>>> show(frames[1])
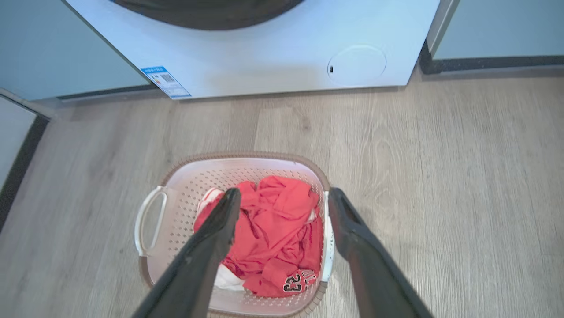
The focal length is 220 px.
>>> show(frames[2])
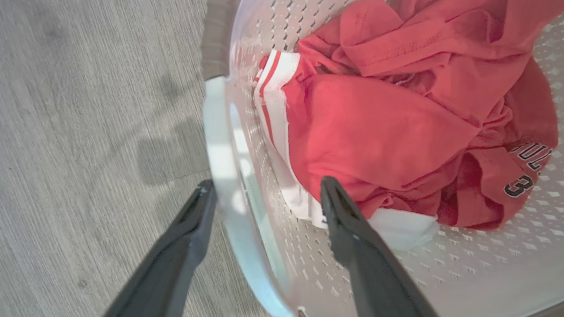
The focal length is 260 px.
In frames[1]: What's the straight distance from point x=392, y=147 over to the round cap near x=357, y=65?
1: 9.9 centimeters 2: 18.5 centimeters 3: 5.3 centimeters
2
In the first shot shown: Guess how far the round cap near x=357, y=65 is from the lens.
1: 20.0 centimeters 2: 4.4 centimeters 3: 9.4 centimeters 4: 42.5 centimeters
4
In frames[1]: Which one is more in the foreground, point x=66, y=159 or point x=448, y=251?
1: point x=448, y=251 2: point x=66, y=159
1
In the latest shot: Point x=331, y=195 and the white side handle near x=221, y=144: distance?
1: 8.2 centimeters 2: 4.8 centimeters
2
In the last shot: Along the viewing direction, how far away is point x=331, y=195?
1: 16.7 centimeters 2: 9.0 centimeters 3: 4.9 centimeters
2
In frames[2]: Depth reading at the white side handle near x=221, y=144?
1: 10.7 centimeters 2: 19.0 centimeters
1
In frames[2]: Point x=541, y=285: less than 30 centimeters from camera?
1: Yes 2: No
1
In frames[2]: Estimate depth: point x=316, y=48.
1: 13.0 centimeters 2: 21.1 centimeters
2
